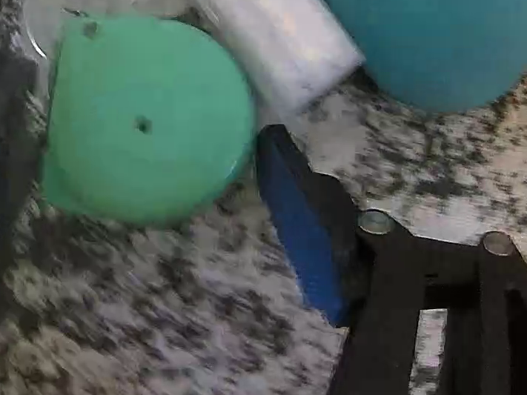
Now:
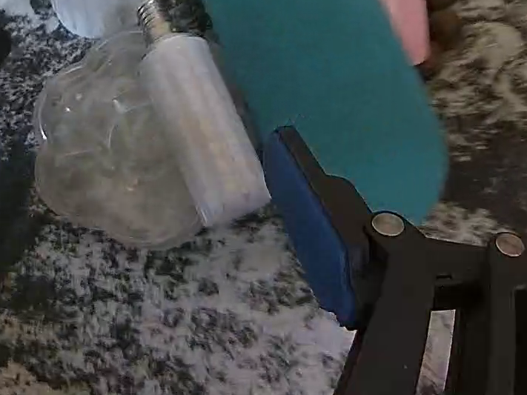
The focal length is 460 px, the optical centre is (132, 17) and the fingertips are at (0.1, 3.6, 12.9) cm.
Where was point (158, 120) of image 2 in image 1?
out of view
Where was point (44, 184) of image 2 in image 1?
[45, 97]
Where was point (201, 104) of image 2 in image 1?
out of view
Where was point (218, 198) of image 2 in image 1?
[290, 69]
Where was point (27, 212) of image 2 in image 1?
[28, 135]
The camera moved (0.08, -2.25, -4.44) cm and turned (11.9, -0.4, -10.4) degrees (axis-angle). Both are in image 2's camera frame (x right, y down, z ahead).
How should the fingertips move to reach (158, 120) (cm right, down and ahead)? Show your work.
In image 1: out of view, so can't triangulate
Estimated depth ≈ 17.2 cm
Right of the camera = (x − centre x) × depth / focal length = (158 − 132) × 17.2 / 460 = 1.0 cm
Down from the camera = (y − centre y) × depth / focal length = (120 − 17) × 17.2 / 460 = 3.9 cm
Offset = (right, down, depth) − fingertips = (1.0, 3.9, 17.2) − (0.1, 3.6, 12.9) = (0.9, 0.3, 4.3) cm
Would closing now pinch that exact spot? no
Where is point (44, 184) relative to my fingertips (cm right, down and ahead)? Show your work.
In image 1: (45, 97)
Lens distortion: too large to triangulate
Estimated depth ≈ 19.1 cm
Right of the camera ≈ -3.9 cm
Down from the camera ≈ 7.4 cm
Offset = (right, down, depth) − fingertips = (-3.9, 7.4, 19.1) − (0.1, 3.6, 12.9) = (-4.0, 3.8, 6.2) cm
Would closing now pinch that exact spot? no
